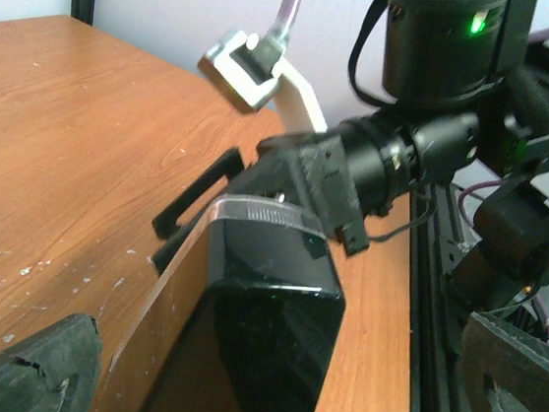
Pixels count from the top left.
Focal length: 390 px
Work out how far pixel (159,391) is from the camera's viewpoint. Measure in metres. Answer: 0.104 metres
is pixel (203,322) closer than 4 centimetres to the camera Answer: no
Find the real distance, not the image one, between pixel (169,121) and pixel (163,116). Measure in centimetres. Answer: 1.5 centimetres
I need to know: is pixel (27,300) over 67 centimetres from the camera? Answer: no
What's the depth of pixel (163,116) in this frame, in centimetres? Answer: 54.0 centimetres
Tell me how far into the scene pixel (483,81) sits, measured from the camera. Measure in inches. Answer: 8.1 inches
